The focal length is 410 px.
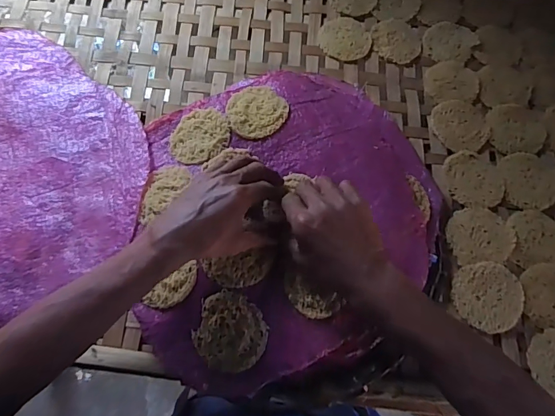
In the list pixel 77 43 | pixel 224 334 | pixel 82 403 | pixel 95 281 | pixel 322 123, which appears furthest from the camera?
pixel 82 403

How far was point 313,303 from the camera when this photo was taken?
0.456 m

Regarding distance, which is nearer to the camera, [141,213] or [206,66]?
[141,213]

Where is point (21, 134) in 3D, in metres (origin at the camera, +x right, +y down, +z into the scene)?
(-0.344, -0.100, 0.537)

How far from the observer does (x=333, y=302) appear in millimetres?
461

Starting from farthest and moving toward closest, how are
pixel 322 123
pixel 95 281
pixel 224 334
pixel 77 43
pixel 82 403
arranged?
pixel 82 403 > pixel 77 43 > pixel 322 123 > pixel 224 334 > pixel 95 281

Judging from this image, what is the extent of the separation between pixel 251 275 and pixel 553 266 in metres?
0.369

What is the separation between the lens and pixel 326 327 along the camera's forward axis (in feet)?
1.497

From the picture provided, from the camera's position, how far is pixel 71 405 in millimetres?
1240

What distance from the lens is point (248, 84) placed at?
555 mm

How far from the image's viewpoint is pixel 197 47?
59.9 centimetres

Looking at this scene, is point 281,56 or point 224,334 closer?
point 224,334

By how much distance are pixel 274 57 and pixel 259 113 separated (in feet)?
0.448

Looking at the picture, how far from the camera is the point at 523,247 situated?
53.4 centimetres

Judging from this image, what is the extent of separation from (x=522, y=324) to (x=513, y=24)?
0.447 m

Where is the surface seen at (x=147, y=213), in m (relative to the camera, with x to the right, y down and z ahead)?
(-0.151, 0.004, 0.482)

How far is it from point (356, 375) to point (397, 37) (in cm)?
47.1

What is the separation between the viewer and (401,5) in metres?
0.631

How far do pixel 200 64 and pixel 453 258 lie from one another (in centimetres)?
43.4

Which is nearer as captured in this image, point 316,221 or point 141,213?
point 316,221

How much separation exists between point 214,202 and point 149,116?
231 millimetres

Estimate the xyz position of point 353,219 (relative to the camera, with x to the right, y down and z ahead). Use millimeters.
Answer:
(74, 9, 411)

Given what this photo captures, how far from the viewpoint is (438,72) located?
23.78 inches
